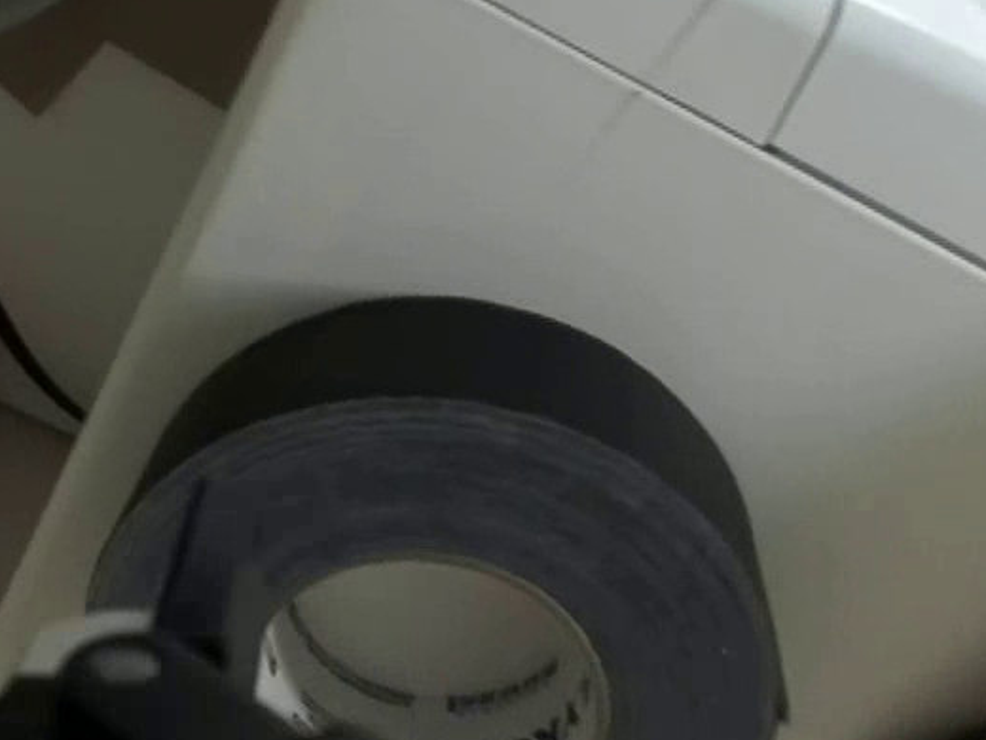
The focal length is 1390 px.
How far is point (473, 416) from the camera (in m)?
0.273
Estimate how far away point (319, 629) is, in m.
0.360
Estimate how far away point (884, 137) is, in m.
0.286
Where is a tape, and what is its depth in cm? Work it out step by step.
Pixel: (497, 570)
Endpoints: (177, 411), (780, 679)
Span in pixels = √((780 - 177)² + (679 - 411)²) = 660 px
Physical span ≈ 14.1 cm
Depth = focal length × physical span / span in pixels = 1390 × 14.1 / 660 = 29.7 cm
